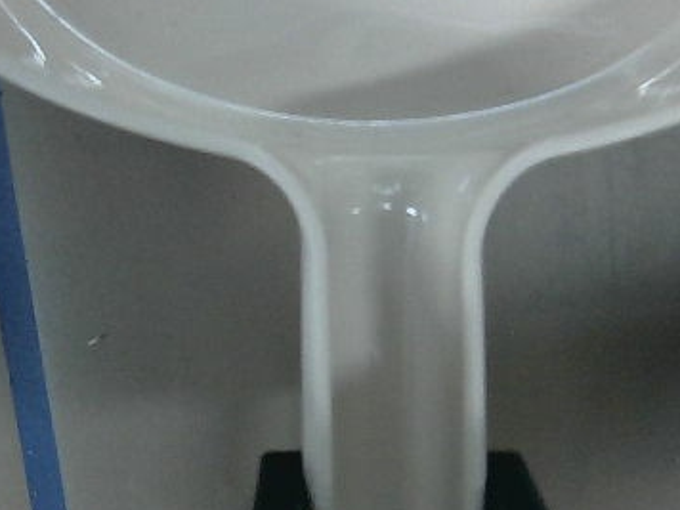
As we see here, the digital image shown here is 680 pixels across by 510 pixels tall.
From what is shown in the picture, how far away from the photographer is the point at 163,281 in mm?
233

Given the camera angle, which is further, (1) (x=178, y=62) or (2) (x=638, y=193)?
(2) (x=638, y=193)

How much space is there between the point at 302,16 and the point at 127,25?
38 mm

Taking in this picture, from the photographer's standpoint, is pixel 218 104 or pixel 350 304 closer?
pixel 350 304

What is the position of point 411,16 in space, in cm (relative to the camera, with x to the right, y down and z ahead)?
(1.6, -5.2, 19.7)

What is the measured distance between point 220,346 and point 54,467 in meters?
0.056

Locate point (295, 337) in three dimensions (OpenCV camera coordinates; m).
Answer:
(-0.012, 0.022, 0.233)

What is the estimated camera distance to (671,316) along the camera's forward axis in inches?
9.30

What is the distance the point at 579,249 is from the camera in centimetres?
23.5

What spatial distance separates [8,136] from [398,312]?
13.4 centimetres

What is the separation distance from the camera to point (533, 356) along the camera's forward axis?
0.235 meters

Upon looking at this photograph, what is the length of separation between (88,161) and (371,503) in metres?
0.131

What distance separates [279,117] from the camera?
190 millimetres

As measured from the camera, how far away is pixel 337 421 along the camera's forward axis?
14.5cm

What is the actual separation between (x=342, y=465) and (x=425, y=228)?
0.137 ft

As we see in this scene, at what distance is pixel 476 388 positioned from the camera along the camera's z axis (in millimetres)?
144

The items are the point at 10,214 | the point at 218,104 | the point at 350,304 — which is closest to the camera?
the point at 350,304

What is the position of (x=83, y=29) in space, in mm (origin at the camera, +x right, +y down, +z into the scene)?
(-54, -47, 187)

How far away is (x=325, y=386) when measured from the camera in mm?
145

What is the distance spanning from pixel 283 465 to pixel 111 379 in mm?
104

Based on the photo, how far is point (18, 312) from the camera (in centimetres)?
23.3

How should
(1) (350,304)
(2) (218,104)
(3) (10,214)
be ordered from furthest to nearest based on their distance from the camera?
1. (3) (10,214)
2. (2) (218,104)
3. (1) (350,304)

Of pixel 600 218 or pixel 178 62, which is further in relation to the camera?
pixel 600 218
